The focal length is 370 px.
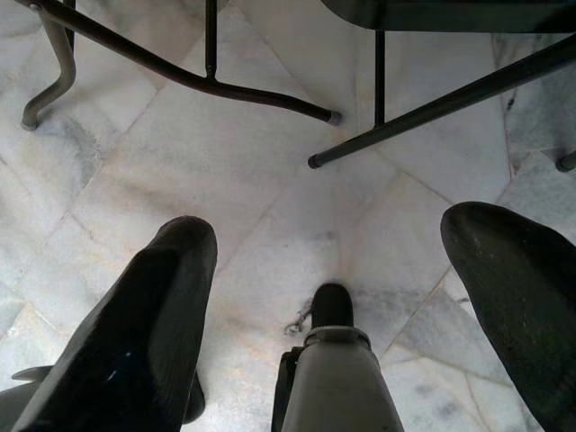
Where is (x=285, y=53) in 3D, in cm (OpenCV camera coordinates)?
(-0.6, -30.4, 68.4)

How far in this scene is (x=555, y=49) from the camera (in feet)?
0.922

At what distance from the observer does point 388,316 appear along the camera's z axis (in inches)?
24.72

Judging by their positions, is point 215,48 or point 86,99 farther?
point 86,99

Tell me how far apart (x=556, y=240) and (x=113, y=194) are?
74.3 centimetres

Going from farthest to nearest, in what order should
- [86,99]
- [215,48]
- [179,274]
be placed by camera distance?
[86,99] > [215,48] > [179,274]

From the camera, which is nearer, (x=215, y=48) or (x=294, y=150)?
(x=215, y=48)

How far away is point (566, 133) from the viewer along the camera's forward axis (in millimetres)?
628

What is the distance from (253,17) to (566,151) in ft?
2.021

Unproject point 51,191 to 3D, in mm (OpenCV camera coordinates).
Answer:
(-472, -46, 717)

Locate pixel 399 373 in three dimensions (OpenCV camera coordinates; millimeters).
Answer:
(188, 271, 620)

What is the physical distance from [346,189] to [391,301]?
0.211 meters

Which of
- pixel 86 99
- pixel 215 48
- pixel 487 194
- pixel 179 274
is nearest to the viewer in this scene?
pixel 179 274

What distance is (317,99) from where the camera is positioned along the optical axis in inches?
26.48

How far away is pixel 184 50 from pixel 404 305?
24.86 inches

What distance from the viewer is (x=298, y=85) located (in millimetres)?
677

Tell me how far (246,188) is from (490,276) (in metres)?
0.606

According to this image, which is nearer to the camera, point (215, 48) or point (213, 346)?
point (215, 48)

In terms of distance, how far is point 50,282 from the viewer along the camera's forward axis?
0.701 metres

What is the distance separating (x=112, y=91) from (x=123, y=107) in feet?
0.139

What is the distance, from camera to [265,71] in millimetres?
685

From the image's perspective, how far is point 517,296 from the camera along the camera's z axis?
2.85 inches

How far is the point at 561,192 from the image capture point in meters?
0.621
